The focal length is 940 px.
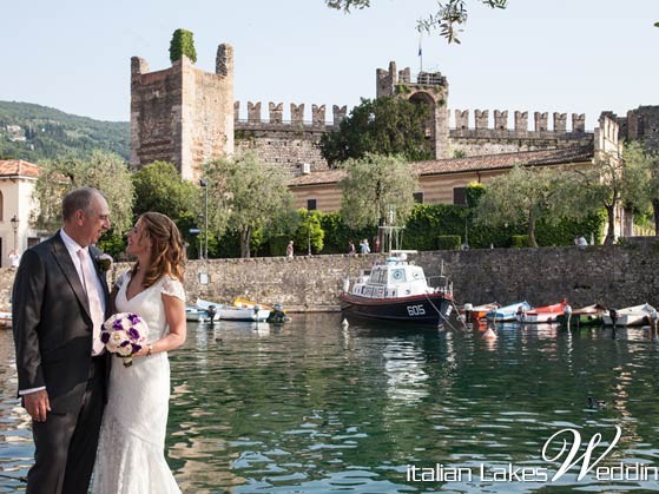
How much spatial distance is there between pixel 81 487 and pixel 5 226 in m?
52.8

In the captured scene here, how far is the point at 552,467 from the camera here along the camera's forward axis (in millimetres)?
10457

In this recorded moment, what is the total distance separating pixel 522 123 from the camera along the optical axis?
7314 cm

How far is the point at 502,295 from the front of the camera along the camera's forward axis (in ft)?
140

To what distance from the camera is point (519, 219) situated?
45.4 metres

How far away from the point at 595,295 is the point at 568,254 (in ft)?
6.93

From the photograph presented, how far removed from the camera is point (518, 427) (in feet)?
42.4

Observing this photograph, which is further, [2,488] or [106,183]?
[106,183]

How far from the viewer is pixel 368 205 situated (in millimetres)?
48979

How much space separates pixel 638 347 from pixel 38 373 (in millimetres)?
22698

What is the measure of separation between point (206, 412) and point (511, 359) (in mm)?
10417

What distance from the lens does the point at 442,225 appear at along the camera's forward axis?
50.1 m

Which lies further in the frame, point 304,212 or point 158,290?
point 304,212

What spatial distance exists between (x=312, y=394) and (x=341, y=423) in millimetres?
3144

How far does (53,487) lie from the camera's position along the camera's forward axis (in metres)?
5.62

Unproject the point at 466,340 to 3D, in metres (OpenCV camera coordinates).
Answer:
(4.22, 2.87, 29.15)

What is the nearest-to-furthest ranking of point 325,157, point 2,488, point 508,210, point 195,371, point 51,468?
point 51,468, point 2,488, point 195,371, point 508,210, point 325,157

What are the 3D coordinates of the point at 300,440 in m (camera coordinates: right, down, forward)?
(-0.38, 2.46, 12.00)

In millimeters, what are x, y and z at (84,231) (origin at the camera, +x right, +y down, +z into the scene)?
(-1538, -96, 5885)

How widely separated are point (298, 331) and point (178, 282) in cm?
2659

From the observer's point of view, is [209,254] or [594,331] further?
[209,254]

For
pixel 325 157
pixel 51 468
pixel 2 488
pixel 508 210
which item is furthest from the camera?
pixel 325 157

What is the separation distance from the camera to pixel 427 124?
6663 cm
